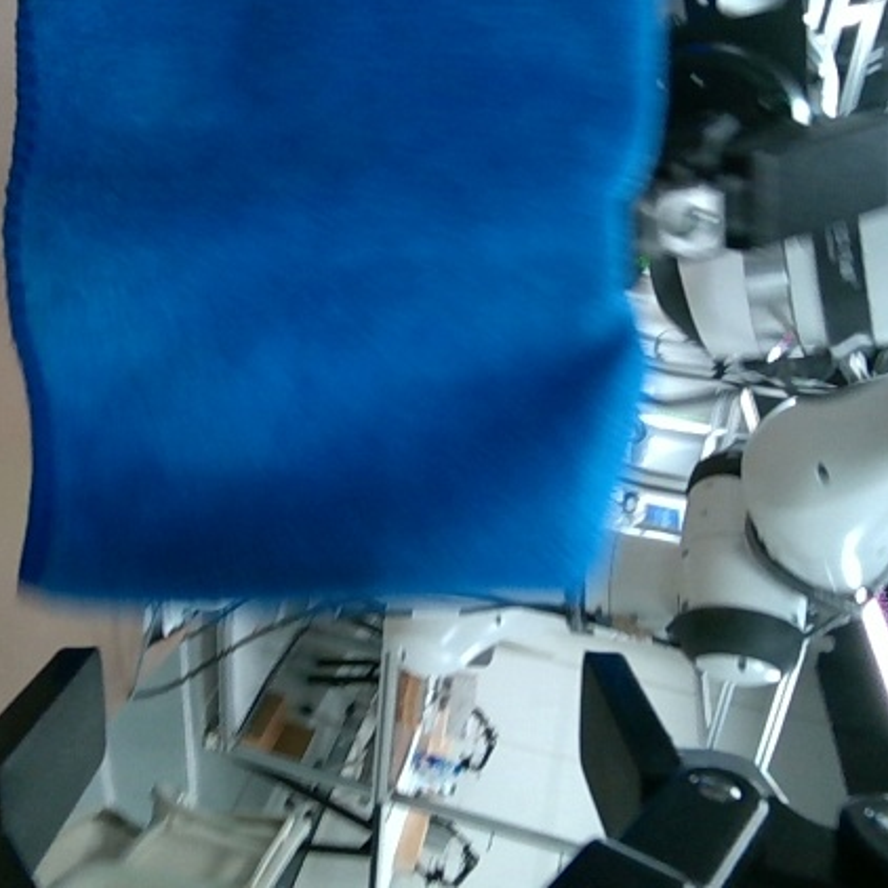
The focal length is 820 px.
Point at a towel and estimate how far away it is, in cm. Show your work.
Location: (325, 184)
Edges: (6, 268), (625, 275)
Size in the image = sqrt((625 - 6)^2 + (275 - 268)^2) = 619 px
Actual size ≈ 9.8 cm
Distance from the camera = focal length * actual size / size in the image = 820 * 9.8 / 619 = 13.0 cm
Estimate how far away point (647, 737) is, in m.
0.120
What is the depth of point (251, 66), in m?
0.132
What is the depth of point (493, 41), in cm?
12.5
